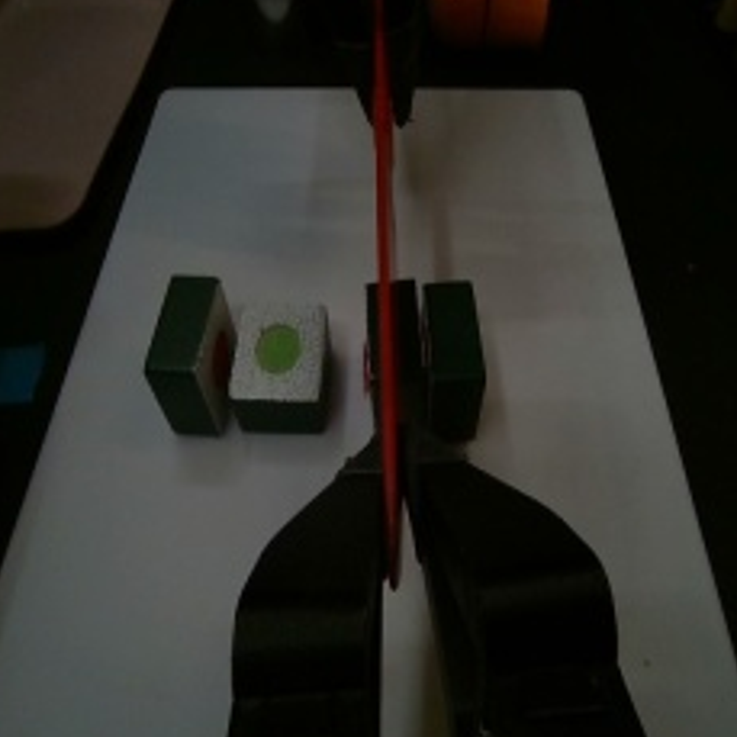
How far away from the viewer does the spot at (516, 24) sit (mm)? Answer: 322mm.
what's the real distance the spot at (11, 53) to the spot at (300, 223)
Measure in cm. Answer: 24.4cm.
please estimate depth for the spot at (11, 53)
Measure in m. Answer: 0.349m.
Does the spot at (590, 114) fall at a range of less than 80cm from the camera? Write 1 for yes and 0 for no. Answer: 1
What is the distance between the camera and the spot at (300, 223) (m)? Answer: 0.273m.
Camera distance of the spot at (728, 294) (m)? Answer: 0.245m.
